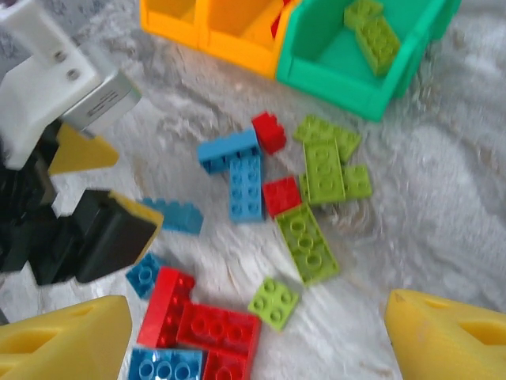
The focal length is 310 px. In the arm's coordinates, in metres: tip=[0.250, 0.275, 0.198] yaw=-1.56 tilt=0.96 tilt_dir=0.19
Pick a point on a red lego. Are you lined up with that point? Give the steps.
Red lego: at (175, 285)
Where the gripper would land if lowered vertically: (313, 338)
Offset right in the image ~ -0.111 m
Offset up in the image ~ 0.042 m
Image right, in the arm's axes = (cos(yaw), sin(yaw)) = (cos(-1.56), sin(-1.56)) = (0.011, -1.000)
Image up, in the arm's axes = (-sin(yaw), cos(yaw)) = (1.000, 0.011)
Move = offset right * image right + offset up * image up = -0.111 * (0.011, -1.000) + 0.042 * (1.000, 0.011) = (0.041, 0.111) m
Goal = tip + move = (0.250, 0.275) + (0.041, 0.111) = (0.291, 0.386) m
Length of the move = sqrt(0.041**2 + 0.111**2) = 0.118 m
Lined up (within 0.02 m)? 0.118 >= 0.02, so no
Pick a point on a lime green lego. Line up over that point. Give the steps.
Lime green lego: at (274, 302)
Where the gripper would land if lowered vertically: (313, 338)
Offset right in the image ~ -0.028 m
Offset up in the image ~ 0.026 m
Image right, in the arm's axes = (cos(yaw), sin(yaw)) = (cos(-1.56), sin(-1.56)) = (0.011, -1.000)
Image up, in the arm's axes = (-sin(yaw), cos(yaw)) = (1.000, 0.011)
Move = offset right * image right + offset up * image up = -0.028 * (0.011, -1.000) + 0.026 * (1.000, 0.011) = (0.026, 0.028) m
Goal = tip + move = (0.250, 0.275) + (0.026, 0.028) = (0.276, 0.303) m
Length of the move = sqrt(0.026**2 + 0.028**2) = 0.038 m
Lined up before the move (within 0.02 m)? 0.038 >= 0.02, so no
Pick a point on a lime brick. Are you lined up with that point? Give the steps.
Lime brick: at (378, 41)
Where the gripper would land if lowered vertically: (313, 338)
Offset right in the image ~ 0.103 m
Offset up in the image ~ 0.287 m
Image right, in the arm's axes = (cos(yaw), sin(yaw)) = (cos(-1.56), sin(-1.56)) = (0.011, -1.000)
Image up, in the arm's axes = (-sin(yaw), cos(yaw)) = (1.000, 0.011)
Move = offset right * image right + offset up * image up = 0.103 * (0.011, -1.000) + 0.287 * (1.000, 0.011) = (0.288, -0.100) m
Goal = tip + move = (0.250, 0.275) + (0.288, -0.100) = (0.538, 0.175) m
Length of the move = sqrt(0.288**2 + (-0.100)**2) = 0.305 m
Lined up (within 0.02 m)? 0.305 >= 0.02, so no
